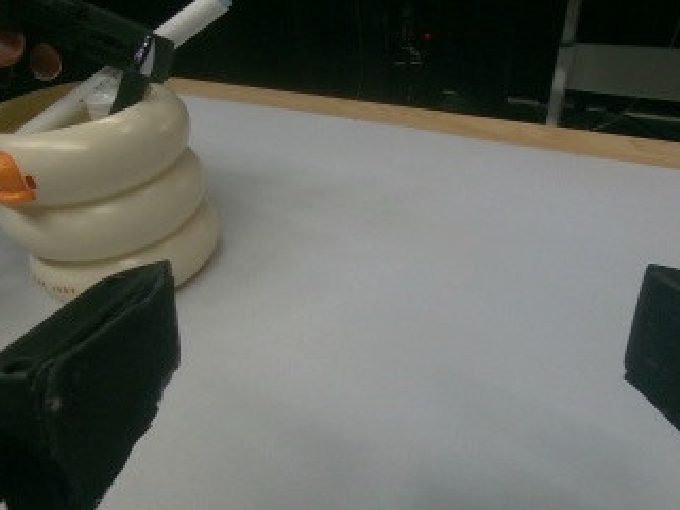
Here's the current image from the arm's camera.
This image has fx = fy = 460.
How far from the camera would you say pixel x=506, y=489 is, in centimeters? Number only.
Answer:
15.7
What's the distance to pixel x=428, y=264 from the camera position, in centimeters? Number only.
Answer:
26.0
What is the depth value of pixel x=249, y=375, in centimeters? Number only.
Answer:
20.9
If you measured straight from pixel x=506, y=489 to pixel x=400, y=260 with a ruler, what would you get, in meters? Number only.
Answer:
0.135
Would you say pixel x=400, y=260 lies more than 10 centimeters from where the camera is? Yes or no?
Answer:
Yes
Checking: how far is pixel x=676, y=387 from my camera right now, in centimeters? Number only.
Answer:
7.0
